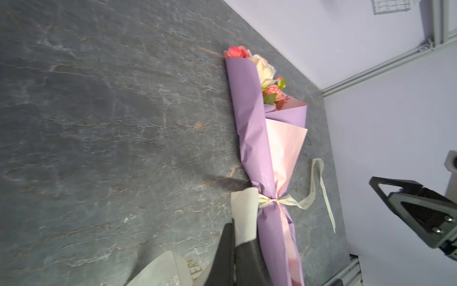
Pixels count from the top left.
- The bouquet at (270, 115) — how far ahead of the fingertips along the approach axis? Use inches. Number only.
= 10.4
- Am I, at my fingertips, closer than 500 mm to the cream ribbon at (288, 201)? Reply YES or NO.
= YES
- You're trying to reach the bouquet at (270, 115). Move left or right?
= right
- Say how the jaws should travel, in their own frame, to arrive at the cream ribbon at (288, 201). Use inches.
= right by 5.0, down by 7.2, forward by 7.8
